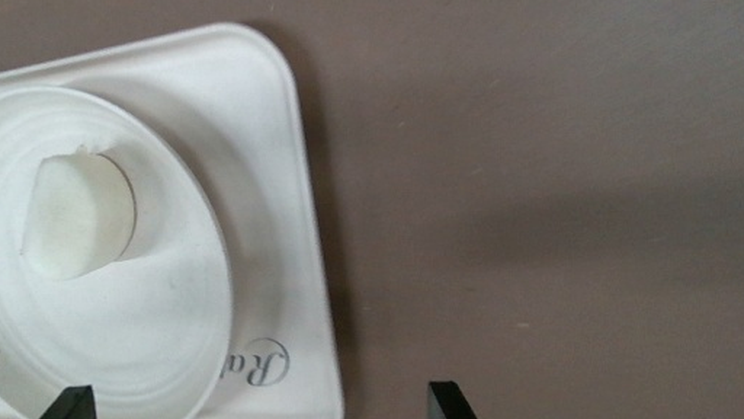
> find the forward offset of the tray at <266, 128> from the fingertips along the gripper's pointing direction
Use inches. Use a full sentence.
Moving straight along its axis, the tool tip reaches the level of the tray at <266, 128> after 4.2 in.
> Is the arm lined up on the tray at <266, 128>, give or take 2 in?
No.
